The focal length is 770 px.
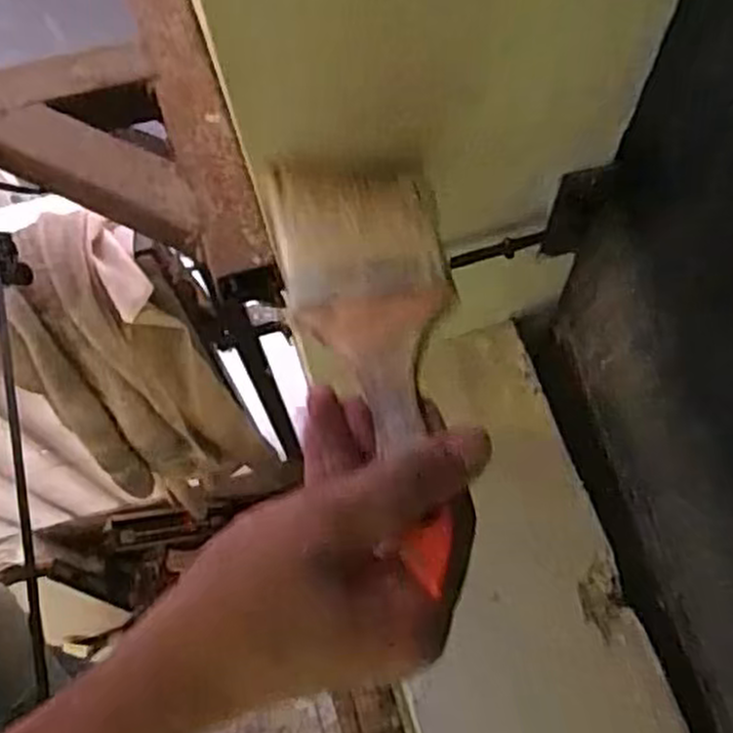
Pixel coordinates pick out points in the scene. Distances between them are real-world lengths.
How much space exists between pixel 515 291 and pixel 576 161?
15.5cm

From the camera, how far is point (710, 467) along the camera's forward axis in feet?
1.585

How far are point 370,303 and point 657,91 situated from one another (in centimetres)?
20.1

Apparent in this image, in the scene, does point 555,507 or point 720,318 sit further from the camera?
point 555,507

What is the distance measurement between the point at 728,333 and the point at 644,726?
24.6cm

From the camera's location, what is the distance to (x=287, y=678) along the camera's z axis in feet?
0.831

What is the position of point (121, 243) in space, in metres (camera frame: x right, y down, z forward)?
(-0.273, -0.137, 0.868)

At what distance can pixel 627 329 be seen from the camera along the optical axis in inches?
19.54

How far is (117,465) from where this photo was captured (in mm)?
1132

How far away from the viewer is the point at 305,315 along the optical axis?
0.332 metres

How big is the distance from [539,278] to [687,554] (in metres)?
0.215

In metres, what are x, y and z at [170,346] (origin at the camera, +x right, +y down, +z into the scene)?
(-0.244, -0.024, 0.968)

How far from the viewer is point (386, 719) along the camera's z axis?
185.8cm

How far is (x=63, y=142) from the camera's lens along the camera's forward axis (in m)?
0.474

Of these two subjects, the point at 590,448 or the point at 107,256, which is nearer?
the point at 590,448

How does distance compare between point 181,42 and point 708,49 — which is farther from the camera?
point 181,42

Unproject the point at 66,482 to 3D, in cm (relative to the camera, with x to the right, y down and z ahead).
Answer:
(-52.5, 20.4, 136.8)

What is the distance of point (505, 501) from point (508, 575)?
5.0 cm

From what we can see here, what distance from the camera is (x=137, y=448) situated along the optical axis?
3.568 feet

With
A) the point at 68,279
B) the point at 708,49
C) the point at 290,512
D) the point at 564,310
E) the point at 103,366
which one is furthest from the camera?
the point at 103,366

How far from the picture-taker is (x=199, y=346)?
104.3cm

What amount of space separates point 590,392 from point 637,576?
0.135 metres

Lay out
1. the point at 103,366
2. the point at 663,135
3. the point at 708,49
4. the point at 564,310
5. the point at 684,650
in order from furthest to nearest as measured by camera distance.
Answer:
the point at 103,366 → the point at 564,310 → the point at 684,650 → the point at 663,135 → the point at 708,49
